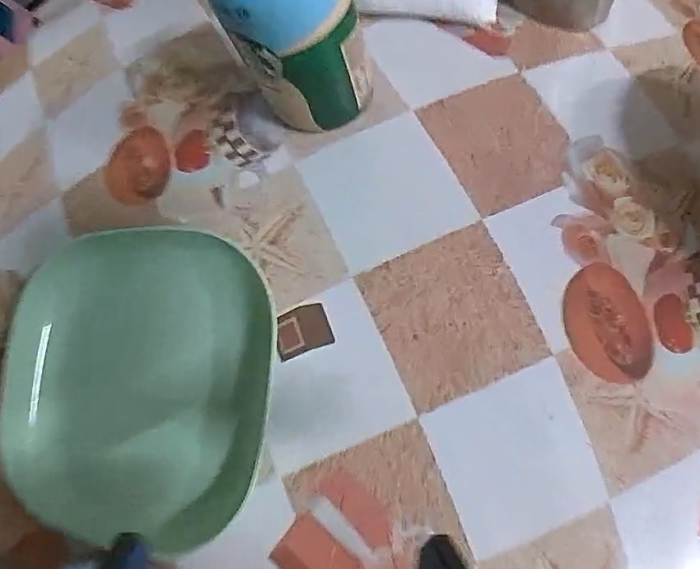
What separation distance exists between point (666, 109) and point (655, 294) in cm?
10.6

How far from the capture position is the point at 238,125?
248 millimetres

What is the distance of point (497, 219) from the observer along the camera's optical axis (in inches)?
8.45

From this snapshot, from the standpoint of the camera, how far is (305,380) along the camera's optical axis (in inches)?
8.13

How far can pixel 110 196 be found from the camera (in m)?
0.249

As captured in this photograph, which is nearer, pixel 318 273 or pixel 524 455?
pixel 524 455

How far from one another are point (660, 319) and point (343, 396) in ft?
0.473

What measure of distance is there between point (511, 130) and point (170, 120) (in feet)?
0.568

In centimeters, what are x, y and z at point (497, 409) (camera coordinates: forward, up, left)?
(19.3, -4.7, -5.9)

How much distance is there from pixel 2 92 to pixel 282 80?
250 millimetres

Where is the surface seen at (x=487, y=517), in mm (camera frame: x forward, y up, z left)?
(181, -89, -57)

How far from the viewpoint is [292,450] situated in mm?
199

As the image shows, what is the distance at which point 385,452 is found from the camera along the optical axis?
0.194 meters

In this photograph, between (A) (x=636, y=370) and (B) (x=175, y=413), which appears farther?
(B) (x=175, y=413)

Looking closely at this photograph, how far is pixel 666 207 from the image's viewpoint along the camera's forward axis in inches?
8.11

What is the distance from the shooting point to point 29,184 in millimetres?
264

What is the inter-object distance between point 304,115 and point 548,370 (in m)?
0.150

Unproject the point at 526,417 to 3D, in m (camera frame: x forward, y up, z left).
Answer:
(0.190, -0.050, -0.072)

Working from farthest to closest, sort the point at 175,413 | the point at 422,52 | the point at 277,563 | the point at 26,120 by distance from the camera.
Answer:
1. the point at 26,120
2. the point at 422,52
3. the point at 175,413
4. the point at 277,563

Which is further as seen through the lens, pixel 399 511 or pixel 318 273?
pixel 318 273

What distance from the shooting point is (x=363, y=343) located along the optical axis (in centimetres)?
20.8

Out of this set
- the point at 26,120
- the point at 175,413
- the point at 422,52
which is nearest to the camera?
the point at 175,413

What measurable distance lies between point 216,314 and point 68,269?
78mm
